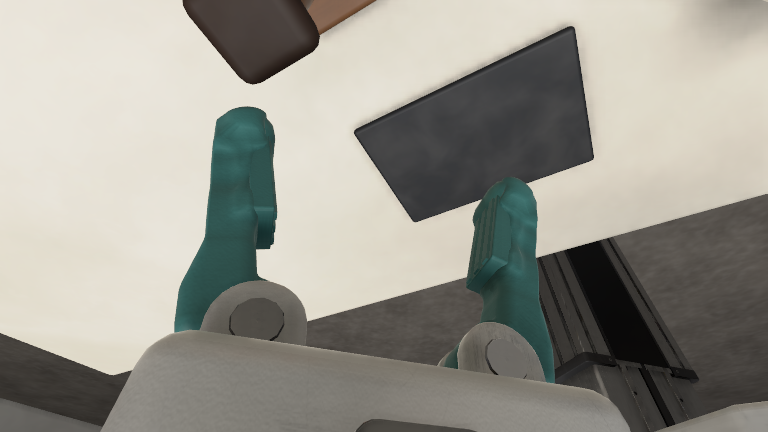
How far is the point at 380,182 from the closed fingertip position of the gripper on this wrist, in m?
0.265

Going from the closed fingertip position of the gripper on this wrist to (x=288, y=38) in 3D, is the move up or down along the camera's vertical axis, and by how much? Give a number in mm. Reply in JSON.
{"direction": "up", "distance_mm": 41}

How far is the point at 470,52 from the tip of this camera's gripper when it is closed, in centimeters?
21.7

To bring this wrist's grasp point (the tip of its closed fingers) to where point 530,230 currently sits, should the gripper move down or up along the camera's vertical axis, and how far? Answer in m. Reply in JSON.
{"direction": "down", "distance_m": 0.021}

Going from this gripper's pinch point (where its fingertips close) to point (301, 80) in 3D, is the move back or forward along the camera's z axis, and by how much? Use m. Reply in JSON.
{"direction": "forward", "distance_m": 0.186}

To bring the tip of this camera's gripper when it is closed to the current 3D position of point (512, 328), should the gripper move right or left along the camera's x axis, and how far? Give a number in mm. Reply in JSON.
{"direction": "right", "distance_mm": 30}

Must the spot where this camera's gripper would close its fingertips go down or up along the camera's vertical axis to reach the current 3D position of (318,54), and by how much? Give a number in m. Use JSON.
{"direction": "up", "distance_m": 0.118}

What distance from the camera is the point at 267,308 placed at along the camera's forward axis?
65mm

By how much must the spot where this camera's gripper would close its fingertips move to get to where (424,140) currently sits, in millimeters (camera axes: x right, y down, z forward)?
(39, -56, 217)

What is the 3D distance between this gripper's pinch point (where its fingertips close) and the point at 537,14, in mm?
233

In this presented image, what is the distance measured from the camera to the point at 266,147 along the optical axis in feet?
0.324

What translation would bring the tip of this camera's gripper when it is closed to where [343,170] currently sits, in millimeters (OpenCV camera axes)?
(-43, -32, 254)

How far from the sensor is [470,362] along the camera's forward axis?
0.230ft

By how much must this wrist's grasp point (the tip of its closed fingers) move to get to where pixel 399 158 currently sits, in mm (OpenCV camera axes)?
(16, -42, 232)

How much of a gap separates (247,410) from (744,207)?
2157mm

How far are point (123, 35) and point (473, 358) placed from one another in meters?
0.359

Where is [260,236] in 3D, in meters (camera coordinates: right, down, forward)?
(-0.032, 0.005, 0.090)

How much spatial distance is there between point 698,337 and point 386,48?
305.1 cm

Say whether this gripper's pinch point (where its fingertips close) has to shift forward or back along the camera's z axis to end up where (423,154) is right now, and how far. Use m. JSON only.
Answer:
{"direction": "forward", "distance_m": 0.228}

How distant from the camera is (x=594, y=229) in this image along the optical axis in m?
0.431
